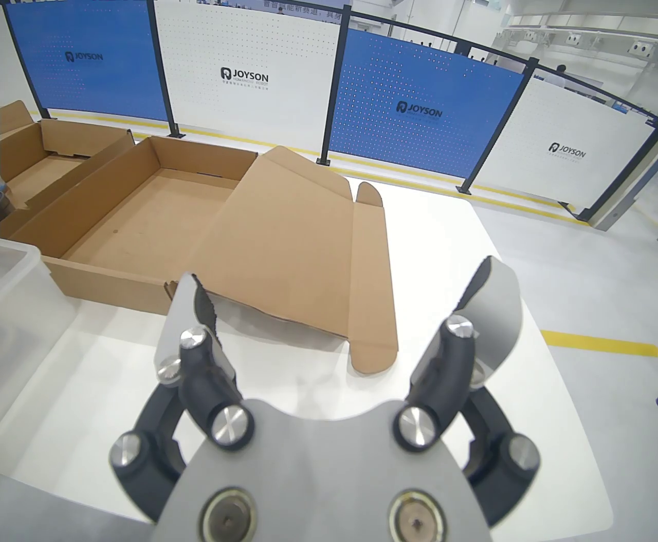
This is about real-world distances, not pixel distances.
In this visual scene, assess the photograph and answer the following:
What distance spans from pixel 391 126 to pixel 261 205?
224.2 cm

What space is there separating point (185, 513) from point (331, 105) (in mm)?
2492

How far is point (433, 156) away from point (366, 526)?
8.932 ft

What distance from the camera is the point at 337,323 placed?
10.97 inches

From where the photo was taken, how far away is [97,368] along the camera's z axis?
237 millimetres

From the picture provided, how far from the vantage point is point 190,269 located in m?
0.261

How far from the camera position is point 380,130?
2.231 metres

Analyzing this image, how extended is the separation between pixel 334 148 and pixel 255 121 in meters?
0.780

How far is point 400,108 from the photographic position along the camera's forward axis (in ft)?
6.810

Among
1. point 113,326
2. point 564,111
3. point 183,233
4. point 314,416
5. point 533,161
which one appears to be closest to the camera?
point 314,416

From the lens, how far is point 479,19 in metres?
2.235

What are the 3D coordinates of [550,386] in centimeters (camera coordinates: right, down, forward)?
(28.7, 16.3, 29.9)

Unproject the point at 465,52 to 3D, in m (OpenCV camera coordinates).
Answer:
(1.047, -1.592, 1.777)

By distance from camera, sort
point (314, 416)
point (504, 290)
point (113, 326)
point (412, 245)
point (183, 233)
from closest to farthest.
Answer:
point (504, 290) < point (314, 416) < point (113, 326) < point (183, 233) < point (412, 245)

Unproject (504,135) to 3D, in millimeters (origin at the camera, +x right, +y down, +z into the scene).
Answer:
(1546, -1102, 2084)

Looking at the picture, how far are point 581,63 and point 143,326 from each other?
12.647 ft

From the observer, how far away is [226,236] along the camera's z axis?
30.5 centimetres

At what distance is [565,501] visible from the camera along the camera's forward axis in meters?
0.213

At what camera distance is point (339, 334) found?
0.879ft

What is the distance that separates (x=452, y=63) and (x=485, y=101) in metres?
0.420

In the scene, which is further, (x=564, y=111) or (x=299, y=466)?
(x=564, y=111)

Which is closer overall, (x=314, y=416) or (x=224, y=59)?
(x=314, y=416)

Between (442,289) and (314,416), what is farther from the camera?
(442,289)
